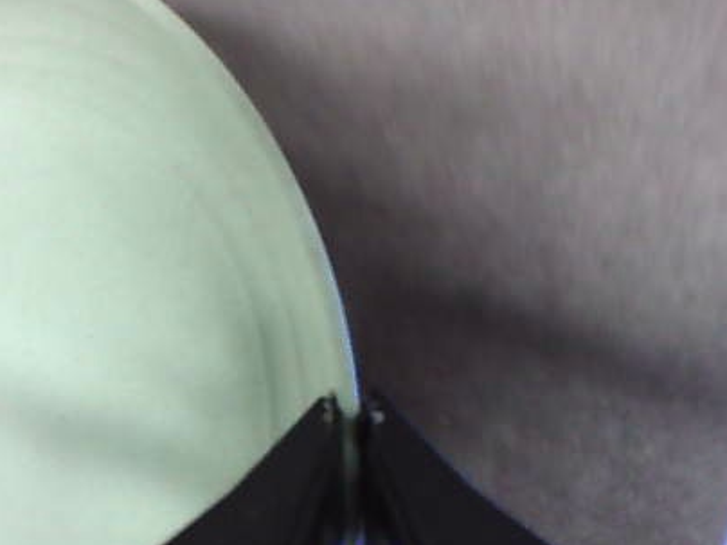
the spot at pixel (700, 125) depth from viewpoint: 216 mm
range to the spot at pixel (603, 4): 229 mm
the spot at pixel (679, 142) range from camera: 217 mm
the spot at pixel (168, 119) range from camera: 162 mm
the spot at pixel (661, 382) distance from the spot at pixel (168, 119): 138 mm
